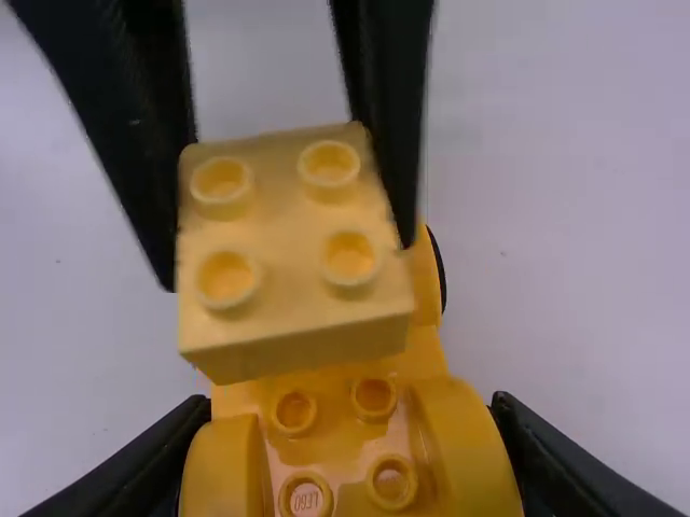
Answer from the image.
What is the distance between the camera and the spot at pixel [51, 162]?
Estimated at 6.2 in.
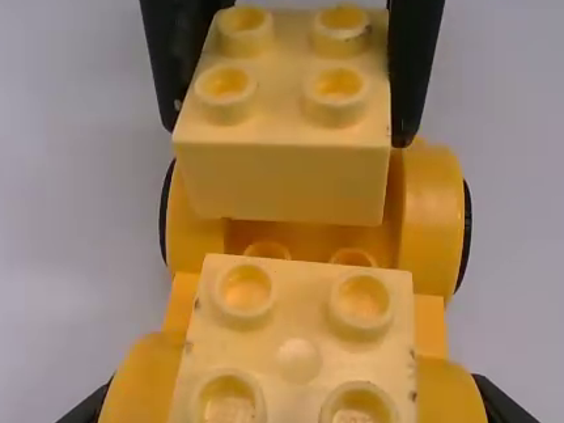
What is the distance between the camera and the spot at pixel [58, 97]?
Estimated at 6.2 in.
